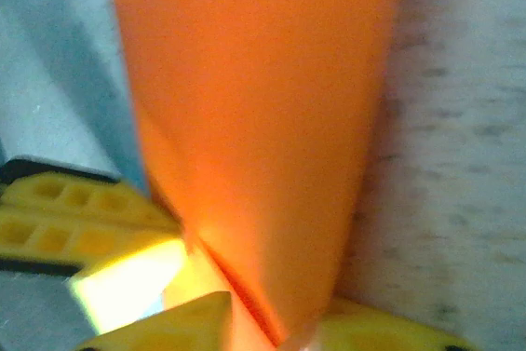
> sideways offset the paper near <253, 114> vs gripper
Left 0.004 meters
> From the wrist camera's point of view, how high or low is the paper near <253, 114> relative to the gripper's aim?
Up 0.045 meters
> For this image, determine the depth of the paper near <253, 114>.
0.091 meters
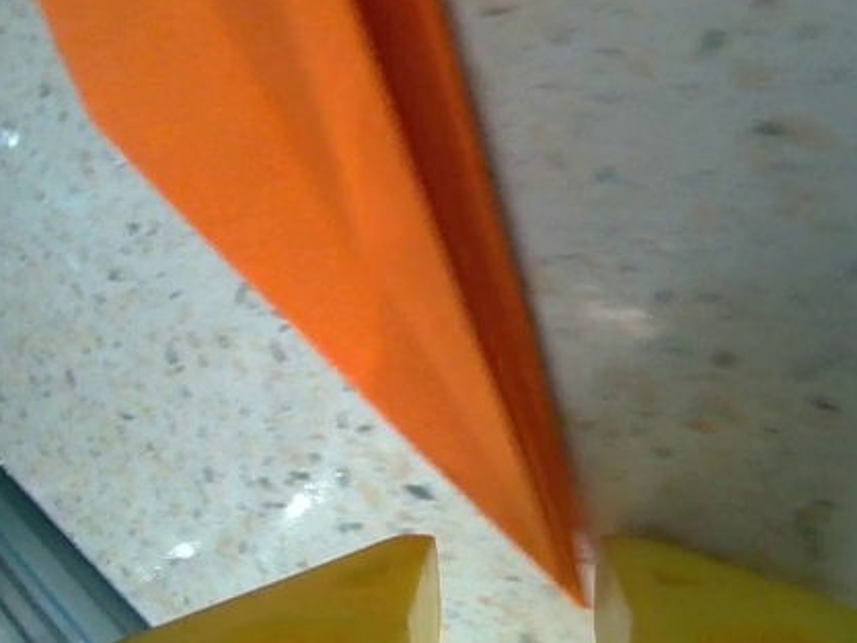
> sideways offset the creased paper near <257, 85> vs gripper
Left 0.037 meters
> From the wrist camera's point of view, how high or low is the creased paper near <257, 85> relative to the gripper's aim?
Up 0.046 meters
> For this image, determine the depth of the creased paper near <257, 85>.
0.114 meters
